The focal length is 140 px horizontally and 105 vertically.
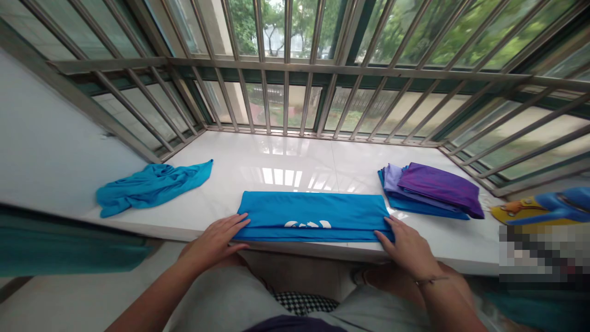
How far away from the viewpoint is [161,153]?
2.254ft

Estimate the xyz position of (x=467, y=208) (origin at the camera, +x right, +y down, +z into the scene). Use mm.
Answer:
(534, 188, 430)

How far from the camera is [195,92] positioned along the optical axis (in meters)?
0.757

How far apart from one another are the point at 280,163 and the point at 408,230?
0.941 metres

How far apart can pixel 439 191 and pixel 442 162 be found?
1.416 ft

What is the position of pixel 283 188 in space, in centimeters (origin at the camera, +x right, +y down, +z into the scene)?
(-7.5, 37.9, 151.6)

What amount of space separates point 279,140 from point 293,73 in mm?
452

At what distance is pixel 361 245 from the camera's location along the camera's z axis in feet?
1.355

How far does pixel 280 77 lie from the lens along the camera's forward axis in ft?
1.998

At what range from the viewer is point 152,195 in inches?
19.39

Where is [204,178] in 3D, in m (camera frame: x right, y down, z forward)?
(-0.350, 0.090, 0.582)

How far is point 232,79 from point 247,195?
684 millimetres

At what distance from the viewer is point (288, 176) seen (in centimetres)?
133.8

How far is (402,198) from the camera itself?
510 millimetres

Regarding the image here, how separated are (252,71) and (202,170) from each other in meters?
0.592

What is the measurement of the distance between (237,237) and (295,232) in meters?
0.172

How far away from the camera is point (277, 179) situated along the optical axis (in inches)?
56.24

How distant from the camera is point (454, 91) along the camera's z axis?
0.588 m
